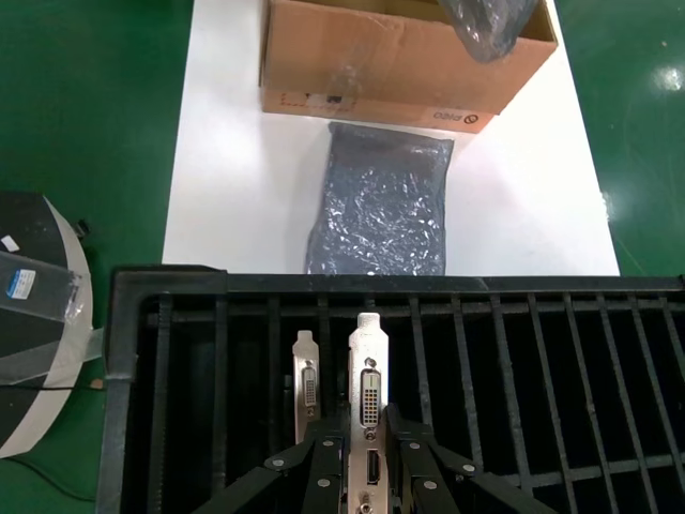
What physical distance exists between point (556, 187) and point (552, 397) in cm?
35.2

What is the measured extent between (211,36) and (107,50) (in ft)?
3.183

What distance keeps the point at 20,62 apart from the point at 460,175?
1330mm

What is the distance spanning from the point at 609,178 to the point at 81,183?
1851 millimetres

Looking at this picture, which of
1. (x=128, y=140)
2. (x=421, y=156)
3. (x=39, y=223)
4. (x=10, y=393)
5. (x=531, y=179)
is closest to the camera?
(x=421, y=156)

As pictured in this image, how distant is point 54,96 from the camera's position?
1.180m

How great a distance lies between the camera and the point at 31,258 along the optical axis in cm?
80.3

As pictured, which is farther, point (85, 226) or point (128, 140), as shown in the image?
point (128, 140)

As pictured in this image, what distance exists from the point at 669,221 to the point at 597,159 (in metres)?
0.380

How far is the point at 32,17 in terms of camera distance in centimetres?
124.3

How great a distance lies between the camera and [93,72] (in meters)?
1.234

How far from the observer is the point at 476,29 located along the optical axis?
27.8 centimetres

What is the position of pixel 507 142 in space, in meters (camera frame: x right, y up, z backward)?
(0.237, 0.170, -0.607)

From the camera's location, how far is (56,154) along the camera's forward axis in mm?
1128

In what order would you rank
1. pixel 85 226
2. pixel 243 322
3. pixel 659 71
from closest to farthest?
pixel 243 322, pixel 85 226, pixel 659 71

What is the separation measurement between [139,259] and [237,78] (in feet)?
2.362

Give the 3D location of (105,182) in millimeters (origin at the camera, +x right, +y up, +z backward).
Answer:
(-653, 210, -1135)

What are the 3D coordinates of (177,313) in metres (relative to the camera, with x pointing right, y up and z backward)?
(-0.125, -0.040, -0.313)

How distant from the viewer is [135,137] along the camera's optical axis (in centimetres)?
119.8

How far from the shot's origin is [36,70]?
47.01 inches

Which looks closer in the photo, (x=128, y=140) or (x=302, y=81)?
(x=302, y=81)

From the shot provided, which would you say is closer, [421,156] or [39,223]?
[421,156]

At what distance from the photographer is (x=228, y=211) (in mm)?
478
